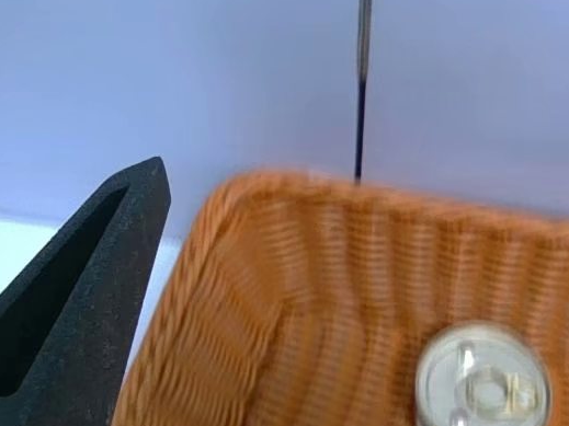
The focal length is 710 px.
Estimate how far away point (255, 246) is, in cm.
37.7
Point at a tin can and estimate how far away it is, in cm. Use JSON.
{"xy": [480, 373], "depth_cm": 35.6}
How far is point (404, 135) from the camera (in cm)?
35.0
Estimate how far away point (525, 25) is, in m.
0.290
